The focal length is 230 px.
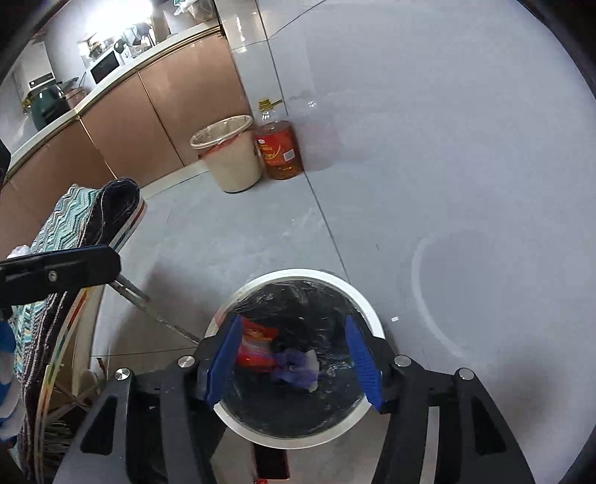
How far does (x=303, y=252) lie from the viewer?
70.8 cm

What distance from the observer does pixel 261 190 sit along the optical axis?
3.054 feet

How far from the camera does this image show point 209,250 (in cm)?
79.2

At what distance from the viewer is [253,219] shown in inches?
32.95

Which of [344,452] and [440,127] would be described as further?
[344,452]

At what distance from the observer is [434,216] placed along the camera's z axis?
0.138 m

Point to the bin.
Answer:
(369, 317)

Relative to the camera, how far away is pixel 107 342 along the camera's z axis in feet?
2.037

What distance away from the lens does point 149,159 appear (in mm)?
984

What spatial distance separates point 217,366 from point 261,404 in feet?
0.990

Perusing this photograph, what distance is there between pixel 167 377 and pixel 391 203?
0.223 metres

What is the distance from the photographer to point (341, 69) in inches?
7.07

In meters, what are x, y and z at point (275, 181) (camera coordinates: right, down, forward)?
(-0.086, -0.332, 0.949)

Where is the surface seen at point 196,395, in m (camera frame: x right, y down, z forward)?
(-0.034, 0.047, 0.063)

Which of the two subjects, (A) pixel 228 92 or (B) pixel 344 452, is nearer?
(B) pixel 344 452

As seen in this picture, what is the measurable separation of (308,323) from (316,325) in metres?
0.016

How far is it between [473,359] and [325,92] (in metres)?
0.361

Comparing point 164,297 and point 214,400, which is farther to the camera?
point 164,297
